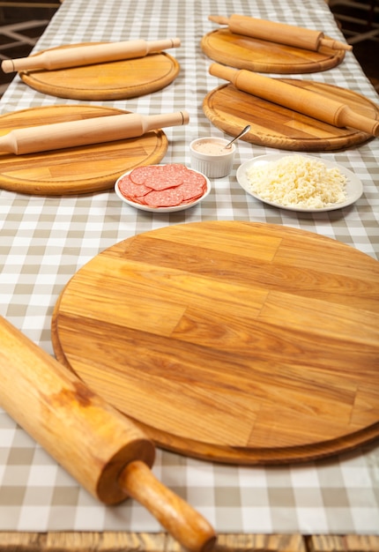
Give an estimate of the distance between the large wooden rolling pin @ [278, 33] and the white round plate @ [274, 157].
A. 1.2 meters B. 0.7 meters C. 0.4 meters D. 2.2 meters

B. 0.7 meters

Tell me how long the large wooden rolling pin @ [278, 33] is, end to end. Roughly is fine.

0.4 meters

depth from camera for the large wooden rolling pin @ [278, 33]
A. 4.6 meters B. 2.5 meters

B. 2.5 meters

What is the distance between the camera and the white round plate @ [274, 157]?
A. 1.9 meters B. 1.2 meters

A. 1.9 meters

